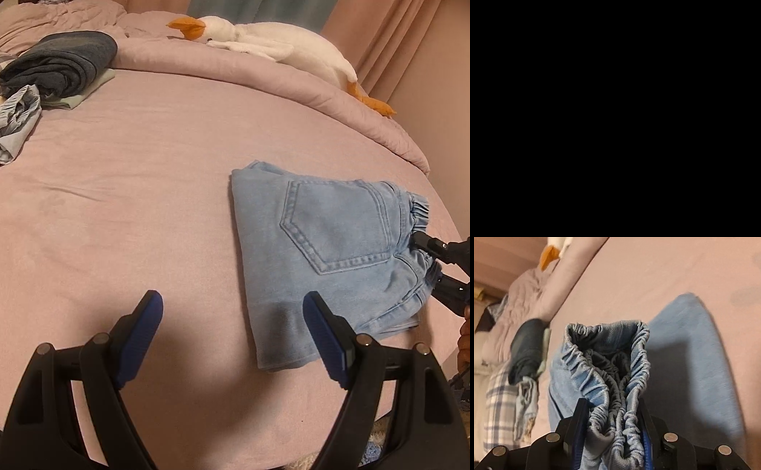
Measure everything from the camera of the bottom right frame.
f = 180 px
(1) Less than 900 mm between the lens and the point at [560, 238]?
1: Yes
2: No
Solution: 1: Yes
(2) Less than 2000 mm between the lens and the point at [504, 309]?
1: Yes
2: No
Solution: 1: Yes
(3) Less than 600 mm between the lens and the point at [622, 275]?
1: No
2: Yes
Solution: 2: Yes
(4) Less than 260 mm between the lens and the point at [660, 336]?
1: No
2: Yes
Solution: 2: Yes
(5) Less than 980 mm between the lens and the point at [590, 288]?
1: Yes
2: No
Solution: 1: Yes
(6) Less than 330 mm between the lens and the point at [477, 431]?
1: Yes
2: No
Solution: 2: No
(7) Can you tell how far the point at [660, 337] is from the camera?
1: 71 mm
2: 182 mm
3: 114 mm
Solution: 2: 182 mm
